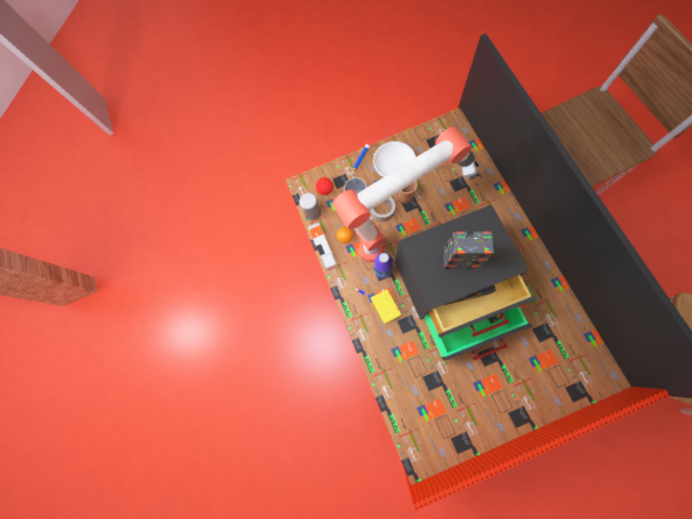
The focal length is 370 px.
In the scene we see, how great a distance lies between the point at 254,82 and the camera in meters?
2.581

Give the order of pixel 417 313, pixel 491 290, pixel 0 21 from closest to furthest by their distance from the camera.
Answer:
1. pixel 491 290
2. pixel 417 313
3. pixel 0 21

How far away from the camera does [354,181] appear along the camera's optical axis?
4.694 ft

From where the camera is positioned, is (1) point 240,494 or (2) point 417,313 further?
(1) point 240,494

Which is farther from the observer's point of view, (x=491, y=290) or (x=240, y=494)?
(x=240, y=494)

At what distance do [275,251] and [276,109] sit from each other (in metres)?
1.005

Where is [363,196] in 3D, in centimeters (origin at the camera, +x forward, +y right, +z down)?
(97.3, 4.7, -16.6)

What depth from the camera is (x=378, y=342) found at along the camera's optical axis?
1.340 m

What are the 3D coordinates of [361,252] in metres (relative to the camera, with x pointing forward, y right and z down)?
(1.401, 0.059, -0.027)

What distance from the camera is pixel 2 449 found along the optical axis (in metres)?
2.041

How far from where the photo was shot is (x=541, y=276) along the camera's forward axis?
1.357 m

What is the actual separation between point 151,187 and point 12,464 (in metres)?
1.725

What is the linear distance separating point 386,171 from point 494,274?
0.635 m

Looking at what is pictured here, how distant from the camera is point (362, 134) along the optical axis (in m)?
2.398

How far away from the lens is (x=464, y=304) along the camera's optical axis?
48.07 inches

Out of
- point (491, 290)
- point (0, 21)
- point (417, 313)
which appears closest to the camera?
point (491, 290)

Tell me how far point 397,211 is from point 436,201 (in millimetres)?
159

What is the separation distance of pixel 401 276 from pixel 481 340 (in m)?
0.354

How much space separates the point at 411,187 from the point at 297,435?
139.4cm

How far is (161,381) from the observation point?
6.798 ft

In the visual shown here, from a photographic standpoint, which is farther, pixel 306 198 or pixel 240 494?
pixel 240 494

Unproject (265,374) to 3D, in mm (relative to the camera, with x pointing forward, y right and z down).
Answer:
(2036, -443, 633)

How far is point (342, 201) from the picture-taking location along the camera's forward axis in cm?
95.9
